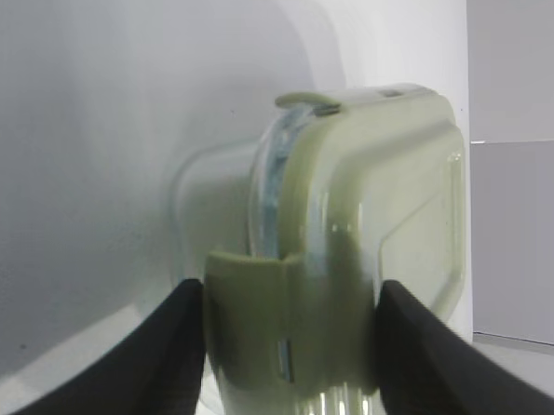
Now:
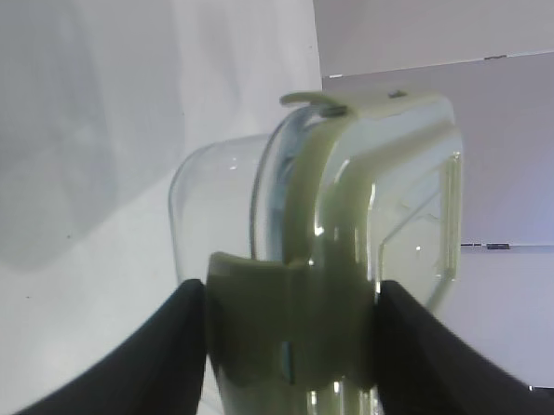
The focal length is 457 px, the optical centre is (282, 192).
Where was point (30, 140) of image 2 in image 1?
[174, 163]
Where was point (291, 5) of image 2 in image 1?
[447, 66]
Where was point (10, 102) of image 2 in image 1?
[162, 122]
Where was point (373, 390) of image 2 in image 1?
moved
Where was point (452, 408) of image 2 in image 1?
on the gripper
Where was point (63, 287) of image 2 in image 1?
hidden
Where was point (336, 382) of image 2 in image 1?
moved
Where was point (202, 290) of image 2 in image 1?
on the gripper
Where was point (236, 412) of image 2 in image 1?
moved
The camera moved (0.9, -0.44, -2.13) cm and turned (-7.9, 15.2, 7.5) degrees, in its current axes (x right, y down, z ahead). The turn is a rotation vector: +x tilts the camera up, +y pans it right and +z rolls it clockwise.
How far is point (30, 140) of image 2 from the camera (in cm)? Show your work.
Match in image 1: (174, 163)
Lens distortion: small
With the camera's turn undone = (174, 163) rotated by (7.9, -15.2, -7.5) degrees = (23, 117)
Shift in y = 117 - 140 = -23 px
Pixels from centre = 117 - 192 = -75 px
Depth = (focal length · move down - pixels from centre · move ahead) / shift = (457 · (-0.44) - (-75) · (-2.13)) / (-23) = (-201.08 - 159.75) / (-23) = -360.83 / (-23) = 15.7 cm
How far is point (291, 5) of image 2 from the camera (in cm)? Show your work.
Match in image 1: (447, 66)
Lens distortion: small
With the camera's turn undone = (447, 66) rotated by (7.9, -15.2, -7.5) degrees = (303, -9)
Shift in y = -9 - 5 = -14 px
Pixels from centre = -9 - 192 = -201 px
Depth = (focal length · move down - pixels from centre · move ahead) / shift = (457 · (-0.44) - (-201) · (-2.13)) / (-14) = (-201.08 - 428.13) / (-14) = -629.21 / (-14) = 44.9 cm
